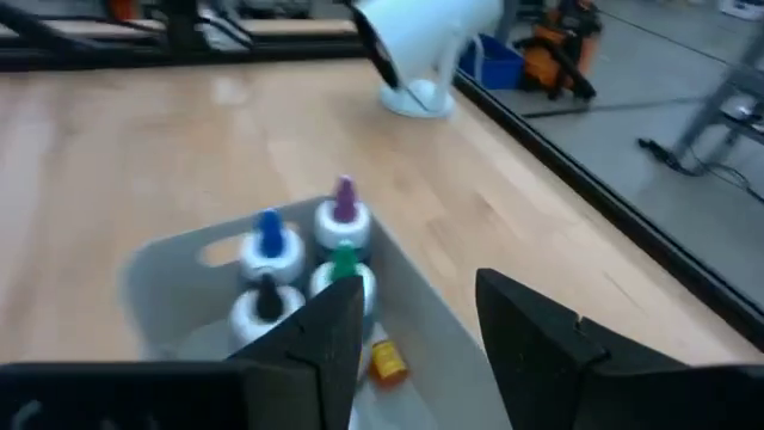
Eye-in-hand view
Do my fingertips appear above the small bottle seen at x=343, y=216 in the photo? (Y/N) N
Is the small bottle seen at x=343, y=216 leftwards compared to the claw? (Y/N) Y
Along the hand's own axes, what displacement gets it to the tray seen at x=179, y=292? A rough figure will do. 5 inches to the left, 3 inches down, 4 inches forward
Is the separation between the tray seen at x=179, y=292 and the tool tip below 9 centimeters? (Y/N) N
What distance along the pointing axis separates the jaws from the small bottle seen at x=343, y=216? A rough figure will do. around 4 inches
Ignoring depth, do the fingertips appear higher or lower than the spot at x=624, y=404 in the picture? higher
